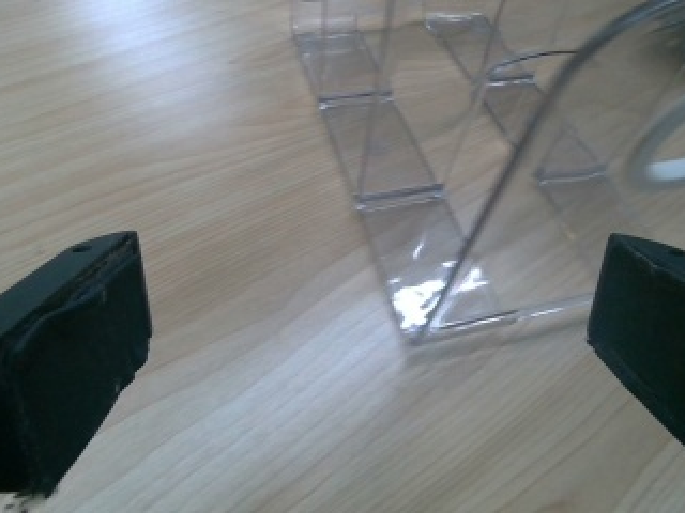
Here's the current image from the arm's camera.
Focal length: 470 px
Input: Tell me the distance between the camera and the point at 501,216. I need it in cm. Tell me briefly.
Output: The point at 501,216 is at a depth of 23.9 centimetres.
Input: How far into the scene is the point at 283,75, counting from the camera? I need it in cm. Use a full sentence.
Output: The range from the camera to the point at 283,75 is 29.0 centimetres.
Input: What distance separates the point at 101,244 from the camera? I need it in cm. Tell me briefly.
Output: The depth of the point at 101,244 is 8.4 centimetres.
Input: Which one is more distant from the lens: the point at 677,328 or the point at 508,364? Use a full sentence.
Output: Comparing how far the point at 677,328 and the point at 508,364 are from the camera, the farther is the point at 508,364.
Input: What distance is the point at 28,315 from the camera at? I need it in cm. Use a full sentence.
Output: The distance between the lens and the point at 28,315 is 6.2 centimetres.
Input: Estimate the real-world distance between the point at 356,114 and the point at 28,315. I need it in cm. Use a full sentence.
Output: A straight line from the point at 356,114 to the point at 28,315 would be 23.7 centimetres long.
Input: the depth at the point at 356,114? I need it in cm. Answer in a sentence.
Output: The distance between the camera and the point at 356,114 comes out to 27.5 centimetres.
